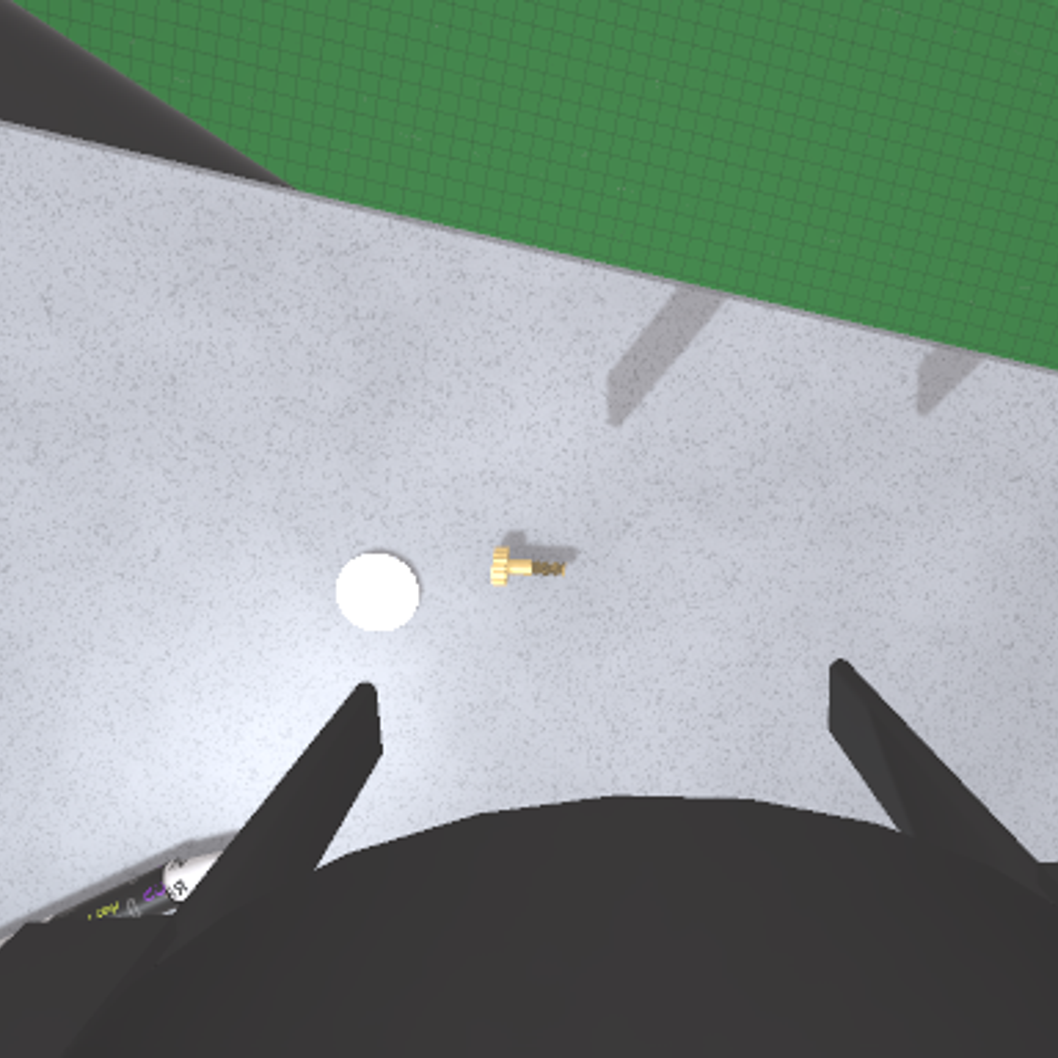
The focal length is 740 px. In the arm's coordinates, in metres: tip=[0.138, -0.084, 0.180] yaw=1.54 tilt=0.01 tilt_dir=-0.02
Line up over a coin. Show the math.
Coin: pixel (378, 590)
Going straight down, the gripper lands at: (600, 575)
Offset right in the image ≈ -0.070 m
Offset up in the image ≈ -0.001 m
Image right, in the arm's axes = (cos(yaw), sin(yaw)) = (cos(1.54), sin(1.54)) = (0.031, 1.000)
Image up, in the arm's axes = (-sin(yaw), cos(yaw)) = (-1.000, 0.031)
Move = offset right * image right + offset up * image up = -0.070 * (0.031, 1.000) + (-0.001) * (-1.000, 0.031) = (-0.001, -0.070) m
New position = tip + move = (0.138, -0.084) + (-0.001, -0.070) = (0.137, -0.154) m
Length of the move = sqrt((-0.001)^2 + (-0.070)^2) = 0.070 m
Lined up already (within 0.02 m)? 0.070 >= 0.02, so no
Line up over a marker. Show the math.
Marker: pixel (111, 902)
Going straight down, the gripper lands at: (600, 575)
Offset right in the image ≈ -0.162 m
Offset up in the image ≈ -0.098 m
Image right, in the arm's axes = (cos(yaw), sin(yaw)) = (cos(1.54), sin(1.54)) = (0.031, 1.000)
Image up, in the arm's axes = (-sin(yaw), cos(yaw)) = (-1.000, 0.031)
Move = offset right * image right + offset up * image up = -0.162 * (0.031, 1.000) + (-0.098) * (-1.000, 0.031) = (0.093, -0.165) m
New position = tip + move = (0.138, -0.084) + (0.093, -0.165) = (0.231, -0.249) m
Length of the move = sqrt(0.093^2 + (-0.165)^2) = 0.189 m
Lined up already (within 0.02 m)? 0.189 >= 0.02, so no
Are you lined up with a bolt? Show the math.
Bolt: pixel (519, 566)
Going straight down, the gripper lands at: (600, 575)
Offset right in the image ≈ -0.025 m
Offset up in the image ≈ 0.006 m
Image right, in the arm's axes = (cos(yaw), sin(yaw)) = (cos(1.54), sin(1.54)) = (0.031, 1.000)
Image up, in the arm's axes = (-sin(yaw), cos(yaw)) = (-1.000, 0.031)
Move = offset right * image right + offset up * image up = -0.025 * (0.031, 1.000) + 0.006 * (-1.000, 0.031) = (-0.007, -0.025) m
New position = tip + move = (0.138, -0.084) + (-0.007, -0.025) = (0.131, -0.109) m
Length of the move = sqrt((-0.007)^2 + (-0.025)^2) = 0.026 m
Lined up (within 0.02 m)? 0.026 >= 0.02, so no
